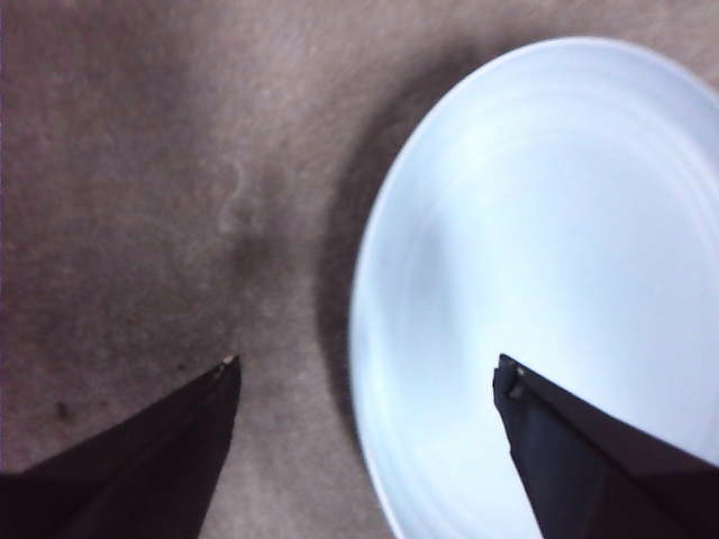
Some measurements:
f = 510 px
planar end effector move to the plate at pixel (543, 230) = Right by 64 mm, up by 20 mm
